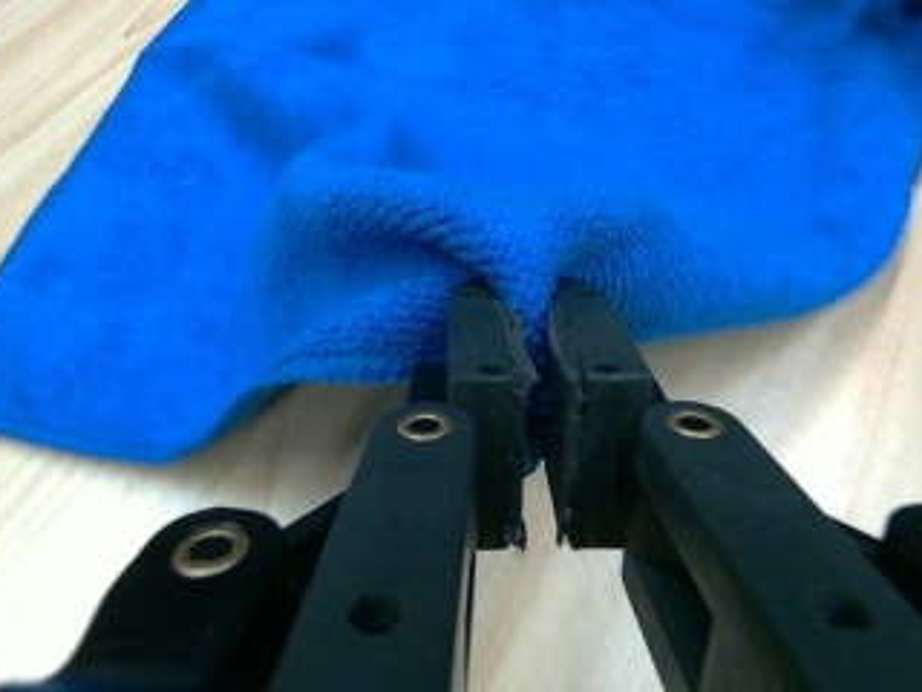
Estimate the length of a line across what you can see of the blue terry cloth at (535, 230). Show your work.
Physical span ≈ 28.1 cm
Edges: (24, 230), (897, 230)
Apparent span = 897 − 24 = 873 px
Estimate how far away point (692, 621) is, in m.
0.073
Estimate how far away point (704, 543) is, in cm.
6.2
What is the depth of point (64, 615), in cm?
15.4
